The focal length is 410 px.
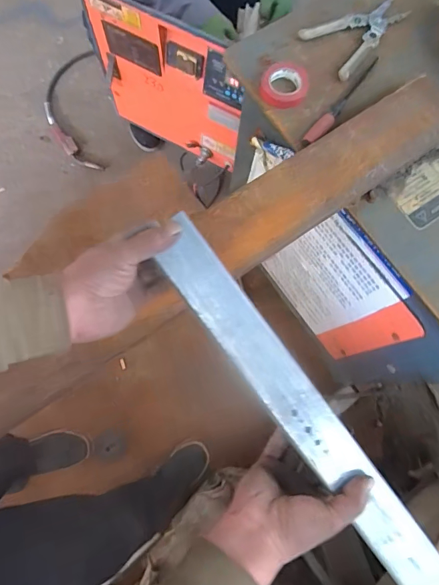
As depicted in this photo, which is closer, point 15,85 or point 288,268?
point 288,268

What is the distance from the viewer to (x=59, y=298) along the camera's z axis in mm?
349

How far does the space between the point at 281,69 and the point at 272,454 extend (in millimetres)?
577

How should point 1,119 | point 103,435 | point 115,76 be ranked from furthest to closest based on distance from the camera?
point 1,119, point 103,435, point 115,76

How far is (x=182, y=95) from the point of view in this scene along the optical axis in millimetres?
1037

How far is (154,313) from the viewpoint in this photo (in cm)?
53.2

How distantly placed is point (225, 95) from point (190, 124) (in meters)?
0.216

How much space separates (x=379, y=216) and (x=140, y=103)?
821 mm

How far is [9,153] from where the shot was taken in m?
1.458

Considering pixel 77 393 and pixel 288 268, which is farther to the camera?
pixel 77 393

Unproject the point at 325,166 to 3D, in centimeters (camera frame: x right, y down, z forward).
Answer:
(15.2, -18.2, 59.5)

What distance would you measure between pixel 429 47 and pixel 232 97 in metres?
0.410

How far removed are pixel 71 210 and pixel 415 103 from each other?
53.2 cm

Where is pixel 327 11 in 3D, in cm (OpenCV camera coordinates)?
(19.4, -50.9, 73.4)

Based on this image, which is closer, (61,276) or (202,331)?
(61,276)

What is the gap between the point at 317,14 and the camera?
0.713 metres

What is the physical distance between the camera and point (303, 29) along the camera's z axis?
689 mm

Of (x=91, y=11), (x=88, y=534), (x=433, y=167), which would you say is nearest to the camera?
(x=433, y=167)

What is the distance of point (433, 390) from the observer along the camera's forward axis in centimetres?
137.5

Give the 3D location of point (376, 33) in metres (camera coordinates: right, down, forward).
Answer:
(0.268, -0.442, 0.697)

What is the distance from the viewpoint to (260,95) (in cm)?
64.6

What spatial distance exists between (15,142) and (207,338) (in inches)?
39.20

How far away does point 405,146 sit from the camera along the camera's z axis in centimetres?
59.7
